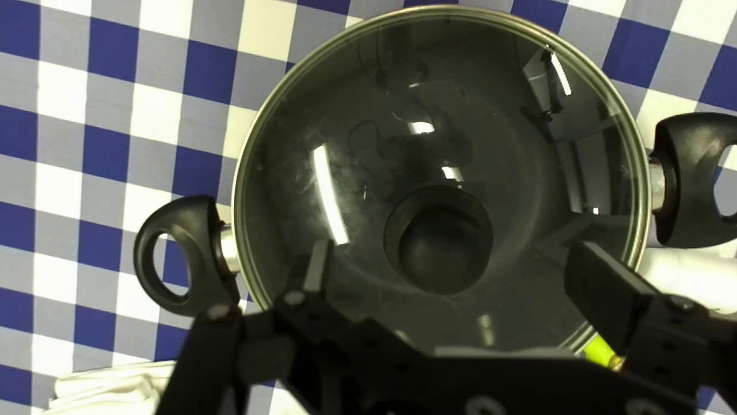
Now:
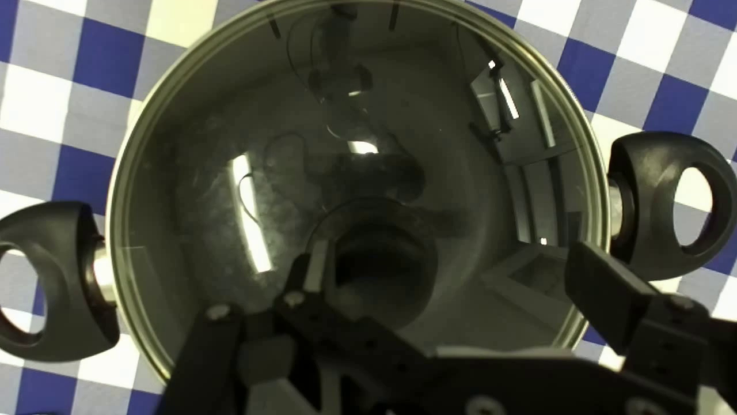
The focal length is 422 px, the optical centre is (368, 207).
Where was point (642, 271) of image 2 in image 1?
[682, 242]
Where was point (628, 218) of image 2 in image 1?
[670, 192]
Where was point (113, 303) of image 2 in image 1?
[235, 272]
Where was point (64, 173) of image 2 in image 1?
[180, 169]
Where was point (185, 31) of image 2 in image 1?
[268, 45]
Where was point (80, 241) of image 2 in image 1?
[210, 226]
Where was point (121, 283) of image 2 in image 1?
[243, 258]
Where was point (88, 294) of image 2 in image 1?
[218, 266]
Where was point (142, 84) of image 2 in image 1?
[237, 91]
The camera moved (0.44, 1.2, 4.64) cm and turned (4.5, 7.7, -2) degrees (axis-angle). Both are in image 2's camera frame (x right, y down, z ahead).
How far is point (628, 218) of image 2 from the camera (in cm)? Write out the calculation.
Same point in image 1: (670, 192)
Lens distortion: small
With the camera's turn undone = (670, 192) rotated by (-4.5, -7.7, 2) degrees = (591, 234)
Disparity in x = 591 - 628 = -37 px
Pixels from centre = 591 - 368 = 223 px
Depth = (focal length * move right - pixels from centre * move ahead) / disparity = (422 * 0.44 - 223 * 4.64) / (-37) = (185.68 - 1034.72) / (-37) = -849.04 / (-37) = 22.9 cm
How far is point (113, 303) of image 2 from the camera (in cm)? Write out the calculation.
Same point in image 1: (235, 272)
Lens distortion: small
With the camera's turn undone = (235, 272) rotated by (-4.5, -7.7, 2) degrees = (164, 305)
Disparity in x = 164 - 113 = 51 px
Pixels from centre = 164 - 368 = -204 px
Depth = (focal length * move right - pixels from centre * move ahead) / disparity = (422 * 0.44 - (-204) * 4.64) / 51 = (185.68 - (-946.56)) / 51 = 1132.24 / 51 = 22.2 cm
